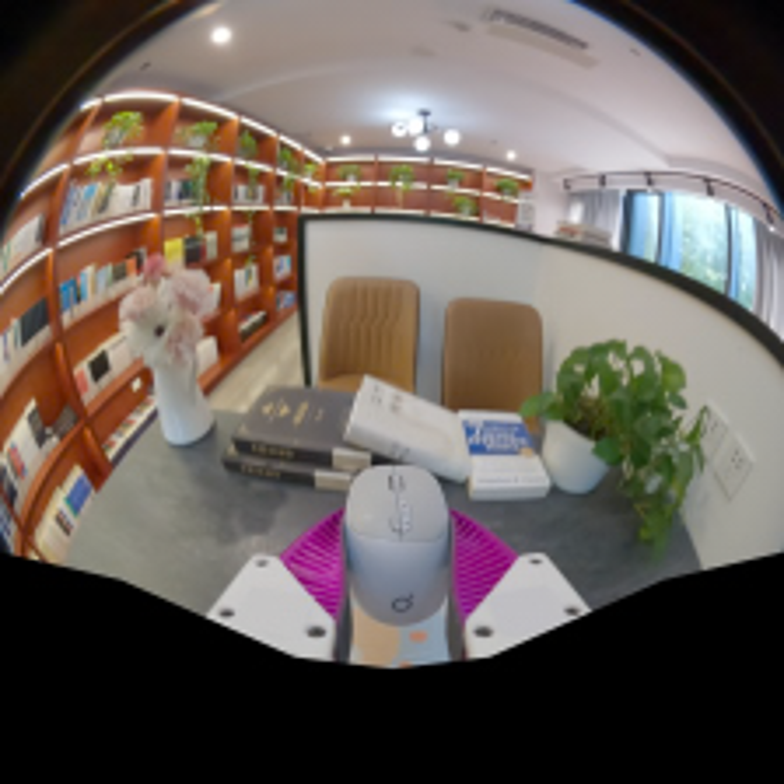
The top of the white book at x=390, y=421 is 4.4 inches above the table.
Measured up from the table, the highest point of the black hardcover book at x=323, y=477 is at 1.3 inches.
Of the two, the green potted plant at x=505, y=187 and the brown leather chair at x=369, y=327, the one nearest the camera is the brown leather chair.
